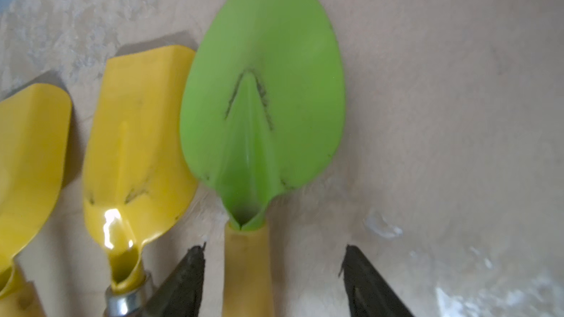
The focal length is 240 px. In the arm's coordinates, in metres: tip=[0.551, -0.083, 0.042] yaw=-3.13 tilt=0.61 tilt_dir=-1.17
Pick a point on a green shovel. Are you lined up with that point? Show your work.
Green shovel: pixel (261, 92)
Where the gripper would land if lowered straight down: (276, 265)
Error right in the image ≈ -0.003 m
Error up in the image ≈ 0.062 m
Image right, in the arm's axes = (cos(yaw), sin(yaw)) = (cos(-3.13), sin(-3.13)) = (-1.000, -0.012)
Image up, in the arm's axes = (-sin(yaw), cos(yaw)) = (0.012, -1.000)
Move = error right * image right + error up * image up = -0.003 * (-1.000, -0.012) + 0.062 * (0.012, -1.000) = (0.004, -0.062) m
Target = tip + move = (0.551, -0.083) + (0.004, -0.062) = (0.555, -0.145) m
Length of the move = sqrt(0.004^2 + (-0.062)^2) = 0.062 m
Lined up (within 0.02 m)? 0.062 >= 0.02, so no
